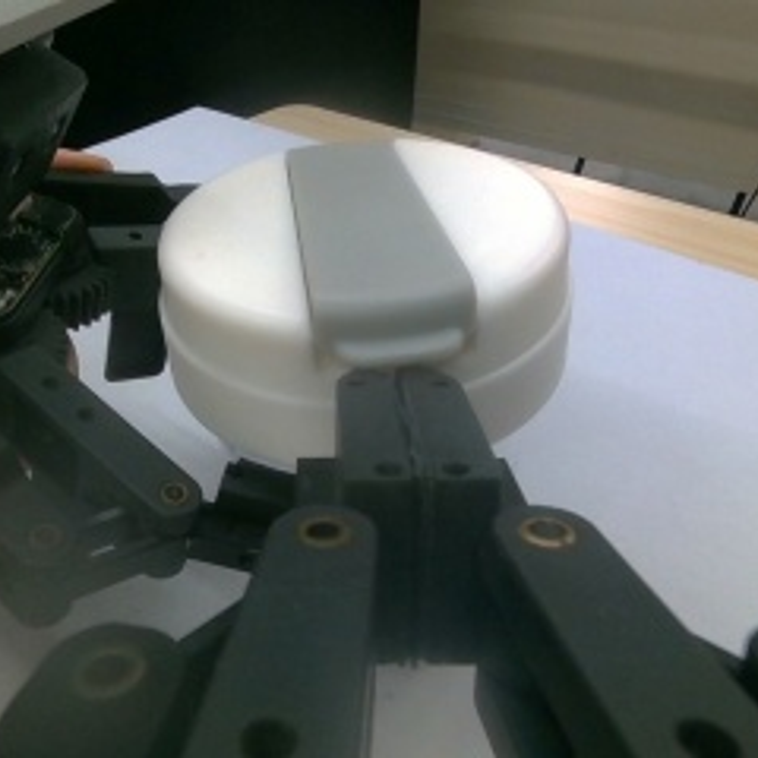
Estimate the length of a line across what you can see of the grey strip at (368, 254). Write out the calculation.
True size: about 2.2 cm
Edge pixels: (301, 265), (451, 242)
Apparent size = sqrt((451 - 301)^2 + (265 - 242)^2) = 152 px
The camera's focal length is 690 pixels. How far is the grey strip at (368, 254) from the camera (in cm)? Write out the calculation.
Depth = focal length * true size / apparent size = 690 * 2.2 / 152 = 10.0 cm
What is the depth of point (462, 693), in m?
0.17
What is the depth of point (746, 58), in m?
1.17
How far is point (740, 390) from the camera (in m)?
0.25
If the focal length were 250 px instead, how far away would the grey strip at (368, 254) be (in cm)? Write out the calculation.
Depth = focal length * true size / apparent size = 250 * 2.2 / 152 = 3.6 cm
